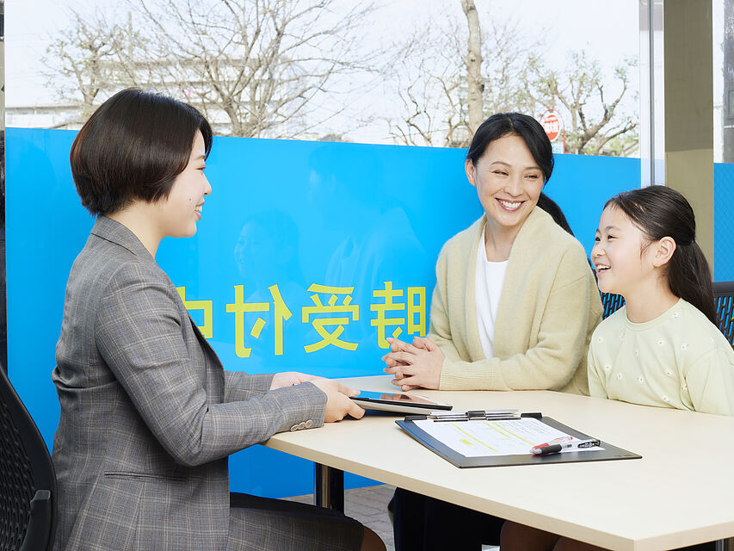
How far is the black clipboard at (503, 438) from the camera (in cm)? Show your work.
Edges: (396, 421), (640, 458)
Actual size across the line of sight ≈ 36.6 cm
Size in pixels = √((640 − 396)² + (458 − 421)²) = 247 px
Focal length ≈ 850 px
Depth = focal length × actual size ÷ size in pixels = 850 × 36.6 ÷ 247 = 126.0 cm
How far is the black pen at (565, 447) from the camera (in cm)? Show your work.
Edges: (531, 451), (599, 440)
Actual size across the line of sight ≈ 10.2 cm
Size in pixels = √((599 − 531)² + (451 − 440)²) = 69 px
Depth = focal length × actual size ÷ size in pixels = 850 × 10.2 ÷ 69 = 125.7 cm
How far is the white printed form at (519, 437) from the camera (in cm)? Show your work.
Edges: (411, 421), (602, 448)
Actual size across the line of sight ≈ 32.2 cm
Size in pixels = √((602 − 411)² + (448 − 421)²) = 193 px
Depth = focal length × actual size ÷ size in pixels = 850 × 32.2 ÷ 193 = 141.8 cm
